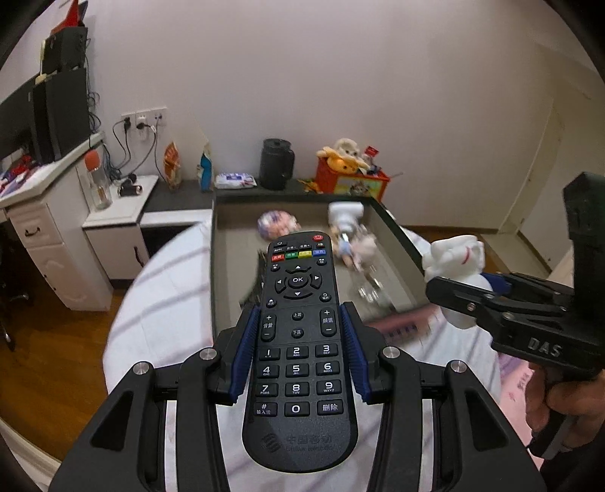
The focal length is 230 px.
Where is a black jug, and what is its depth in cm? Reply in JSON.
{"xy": [278, 156], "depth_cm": 97.1}
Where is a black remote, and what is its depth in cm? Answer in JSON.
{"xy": [299, 422], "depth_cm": 7.0}
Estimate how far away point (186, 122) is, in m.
0.882
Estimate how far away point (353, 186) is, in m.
1.065
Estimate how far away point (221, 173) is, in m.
1.108
